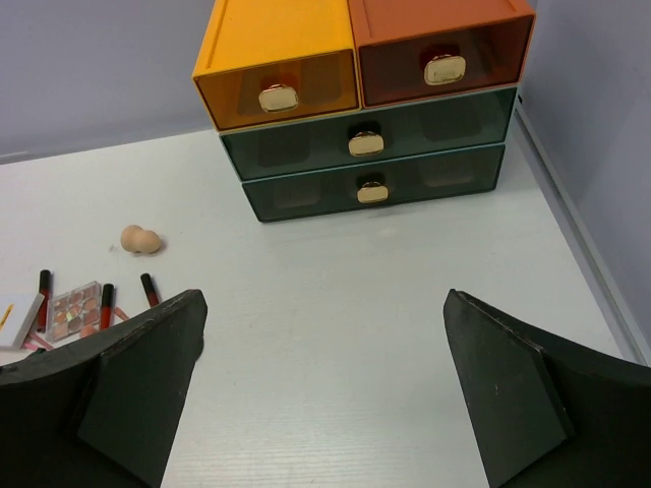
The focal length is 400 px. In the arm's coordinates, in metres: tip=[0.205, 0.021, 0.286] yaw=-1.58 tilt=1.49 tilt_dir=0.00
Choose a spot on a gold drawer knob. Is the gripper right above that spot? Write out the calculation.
Gold drawer knob: at (279, 97)
Going straight down, the gripper lands at: (376, 442)
Offset right in the picture ≈ -0.060 m
Offset up in the picture ≈ 0.276 m
Picture right, in the arm's axes = (cos(yaw), sin(yaw)) = (cos(-1.58), sin(-1.58)) = (-0.009, -1.000)
Picture up, in the arm's axes = (-sin(yaw), cos(yaw)) = (1.000, -0.009)
Move = offset right × picture right + offset up × picture up = -0.060 × (-0.009, -1.000) + 0.276 × (1.000, -0.009) = (0.277, 0.058) m
Goal = tip + move = (0.205, 0.021) + (0.277, 0.058) = (0.482, 0.079) m
Distance to move = √(0.277² + 0.058²) = 0.283 m
Lined up (within 0.02 m)? 0.283 ≥ 0.02, so no
